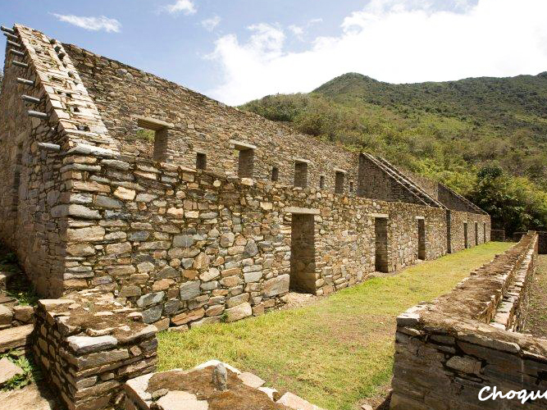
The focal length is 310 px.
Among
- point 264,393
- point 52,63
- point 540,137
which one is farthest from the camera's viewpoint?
point 540,137

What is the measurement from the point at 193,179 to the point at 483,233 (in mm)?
27174

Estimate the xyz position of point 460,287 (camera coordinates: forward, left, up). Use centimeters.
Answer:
(487, -282, -125)

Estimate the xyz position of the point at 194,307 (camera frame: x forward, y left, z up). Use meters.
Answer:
(5.36, 1.37, -1.76)

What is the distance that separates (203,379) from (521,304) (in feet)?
20.7

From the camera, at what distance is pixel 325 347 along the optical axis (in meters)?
5.13

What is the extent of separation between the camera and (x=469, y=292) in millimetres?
4523

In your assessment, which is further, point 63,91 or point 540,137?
point 540,137

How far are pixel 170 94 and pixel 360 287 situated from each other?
26.5 feet

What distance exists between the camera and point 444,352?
306cm

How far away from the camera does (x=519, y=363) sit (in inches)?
104

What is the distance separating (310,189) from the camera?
320 inches

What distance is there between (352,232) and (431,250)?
8.13m

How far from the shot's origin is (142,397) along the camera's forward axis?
2.56 metres

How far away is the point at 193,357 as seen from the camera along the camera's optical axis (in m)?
4.25

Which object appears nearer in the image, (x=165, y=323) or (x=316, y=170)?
(x=165, y=323)

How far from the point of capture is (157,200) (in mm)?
4817

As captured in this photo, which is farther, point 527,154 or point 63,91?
point 527,154

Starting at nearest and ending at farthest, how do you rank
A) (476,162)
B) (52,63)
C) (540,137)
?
(52,63) → (476,162) → (540,137)

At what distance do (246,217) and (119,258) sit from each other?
2616 millimetres

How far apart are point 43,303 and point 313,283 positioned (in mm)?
6005

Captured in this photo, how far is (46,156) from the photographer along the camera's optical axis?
4770mm

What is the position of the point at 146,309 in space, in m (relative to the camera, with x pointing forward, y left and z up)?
(4.70, 1.95, -1.59)
